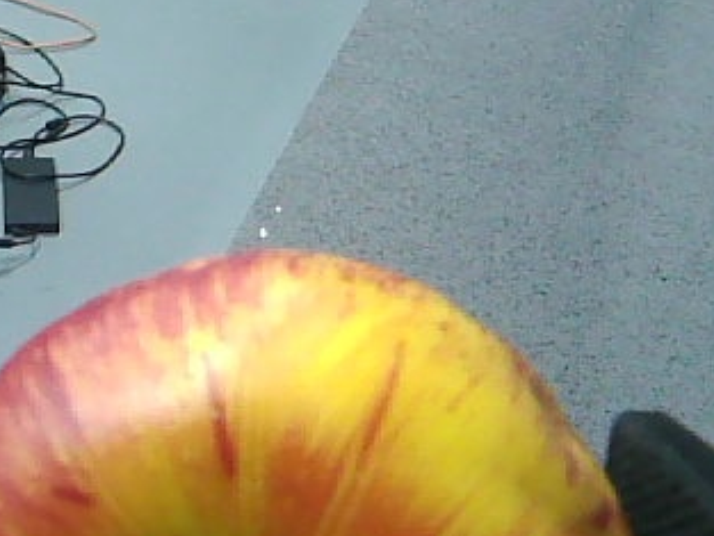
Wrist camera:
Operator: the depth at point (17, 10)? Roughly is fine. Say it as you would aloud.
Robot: Two hundred sixty-two centimetres
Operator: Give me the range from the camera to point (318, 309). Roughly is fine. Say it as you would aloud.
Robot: Ten centimetres
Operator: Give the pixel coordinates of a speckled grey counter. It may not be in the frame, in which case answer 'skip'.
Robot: (646, 151)
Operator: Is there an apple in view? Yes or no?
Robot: Yes
